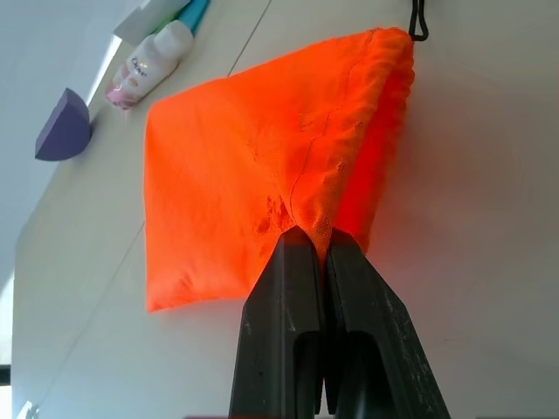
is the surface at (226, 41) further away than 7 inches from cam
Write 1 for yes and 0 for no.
1
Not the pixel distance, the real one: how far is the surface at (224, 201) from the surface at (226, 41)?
7.6 inches
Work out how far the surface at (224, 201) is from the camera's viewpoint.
6.6 inches
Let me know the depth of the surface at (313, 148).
4.3 inches
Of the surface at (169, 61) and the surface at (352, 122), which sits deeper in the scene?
The surface at (169, 61)
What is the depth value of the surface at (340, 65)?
5.1 inches
